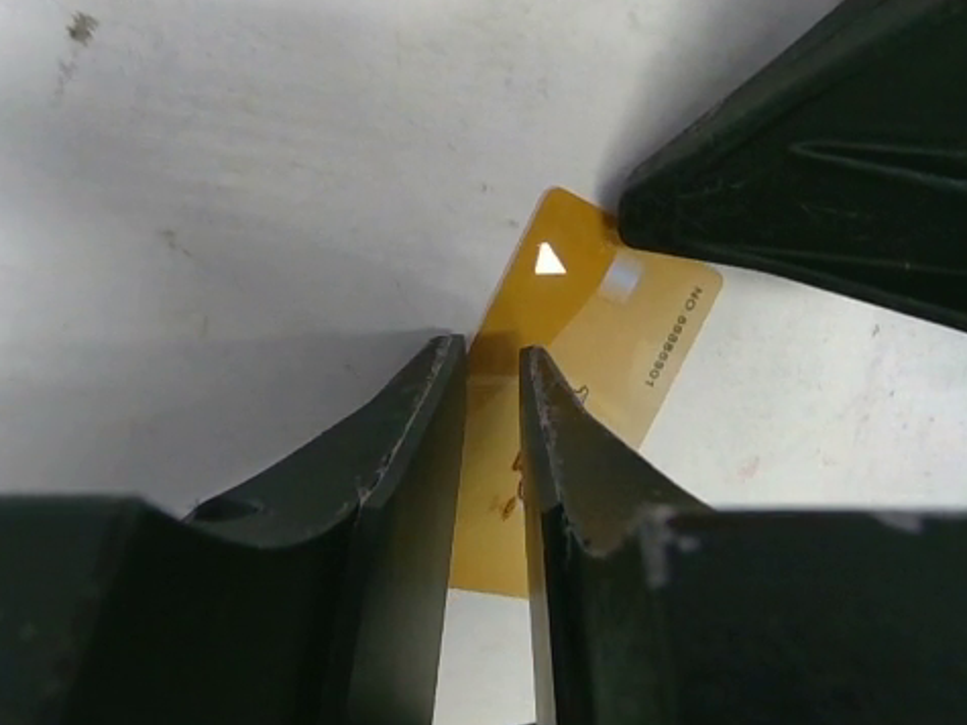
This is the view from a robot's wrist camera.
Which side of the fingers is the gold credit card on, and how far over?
right by 1.0 inches
